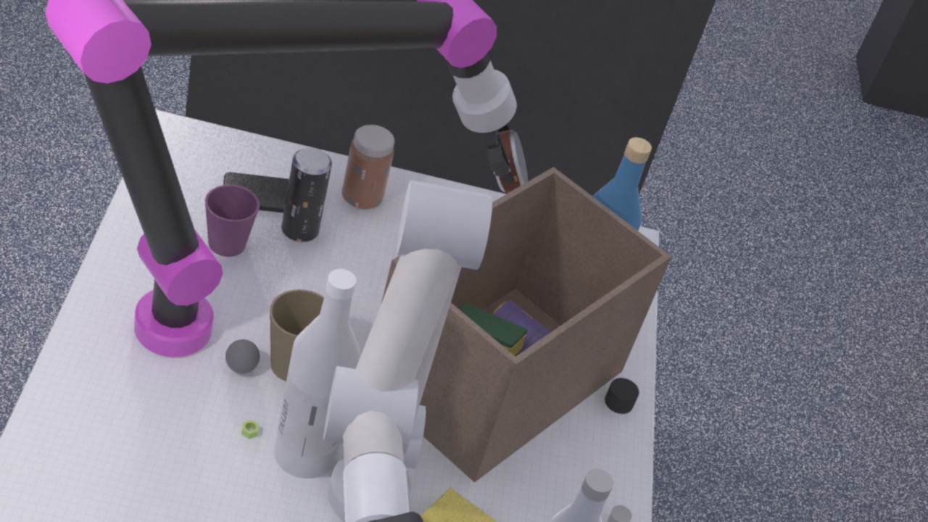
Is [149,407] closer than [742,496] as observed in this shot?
Yes

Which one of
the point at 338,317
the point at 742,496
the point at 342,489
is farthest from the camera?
the point at 742,496

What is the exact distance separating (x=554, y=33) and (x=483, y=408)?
0.818 meters

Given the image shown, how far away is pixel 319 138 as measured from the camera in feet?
8.100

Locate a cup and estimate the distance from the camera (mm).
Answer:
(230, 218), 1941 mm

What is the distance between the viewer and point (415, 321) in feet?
4.363

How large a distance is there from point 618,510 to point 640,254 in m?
0.321

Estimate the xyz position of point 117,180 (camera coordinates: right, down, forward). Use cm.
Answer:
(-73.6, -17.2, 302.0)

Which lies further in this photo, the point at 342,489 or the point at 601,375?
the point at 601,375

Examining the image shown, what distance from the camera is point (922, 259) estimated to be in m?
3.401

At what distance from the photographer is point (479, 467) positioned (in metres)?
1.716

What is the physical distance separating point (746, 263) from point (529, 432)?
1595mm

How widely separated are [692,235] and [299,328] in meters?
1.659

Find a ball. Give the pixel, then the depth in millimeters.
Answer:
(242,356), 1753 millimeters

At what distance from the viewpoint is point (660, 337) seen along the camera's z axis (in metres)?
3.023

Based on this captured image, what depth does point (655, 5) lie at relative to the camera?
7.259 ft

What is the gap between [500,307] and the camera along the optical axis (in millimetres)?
1884

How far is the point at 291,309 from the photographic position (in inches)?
70.20

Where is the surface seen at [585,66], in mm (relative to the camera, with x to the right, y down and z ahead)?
(197, -315, 2304)
